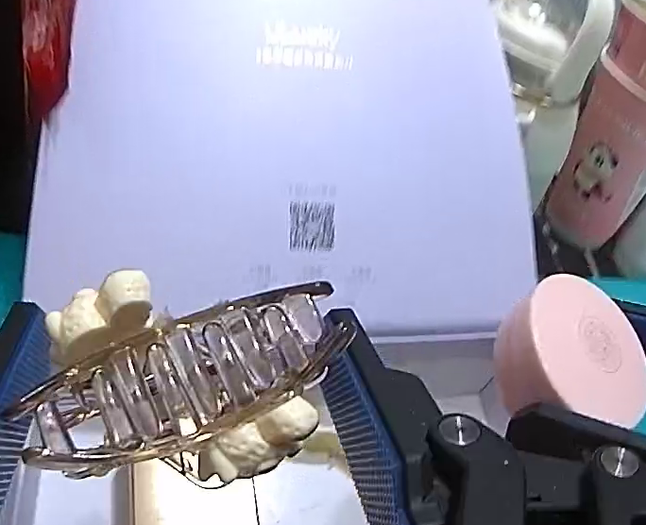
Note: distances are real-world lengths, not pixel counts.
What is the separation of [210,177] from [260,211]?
2.4 cm

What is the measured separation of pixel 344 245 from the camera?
0.777 feet

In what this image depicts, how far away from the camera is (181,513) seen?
186mm

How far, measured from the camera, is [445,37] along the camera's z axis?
0.895ft

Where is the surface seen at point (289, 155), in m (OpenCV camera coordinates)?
(-0.014, -0.044, 0.237)

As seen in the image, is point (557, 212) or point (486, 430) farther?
point (557, 212)

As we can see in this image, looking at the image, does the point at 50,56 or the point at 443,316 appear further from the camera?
the point at 443,316

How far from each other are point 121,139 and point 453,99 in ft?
0.509

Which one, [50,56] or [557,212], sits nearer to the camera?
[50,56]

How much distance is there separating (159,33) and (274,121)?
64 millimetres

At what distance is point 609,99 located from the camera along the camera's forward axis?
0.340 m

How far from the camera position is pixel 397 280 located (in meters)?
0.241

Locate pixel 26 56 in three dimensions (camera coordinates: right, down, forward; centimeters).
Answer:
(-12.6, -8.8, 21.3)

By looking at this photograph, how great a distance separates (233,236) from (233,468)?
136mm

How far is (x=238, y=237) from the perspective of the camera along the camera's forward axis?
0.225 m

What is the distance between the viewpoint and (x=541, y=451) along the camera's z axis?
0.131 m

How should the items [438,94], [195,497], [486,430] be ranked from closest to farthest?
[486,430]
[195,497]
[438,94]

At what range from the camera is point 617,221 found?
0.391 metres

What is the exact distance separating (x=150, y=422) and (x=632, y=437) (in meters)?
0.107

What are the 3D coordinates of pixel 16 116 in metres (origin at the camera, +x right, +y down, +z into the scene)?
(-0.139, -0.065, 0.232)

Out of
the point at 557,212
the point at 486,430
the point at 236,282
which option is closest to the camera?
the point at 486,430

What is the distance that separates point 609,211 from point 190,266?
0.310 m

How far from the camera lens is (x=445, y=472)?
8.2cm
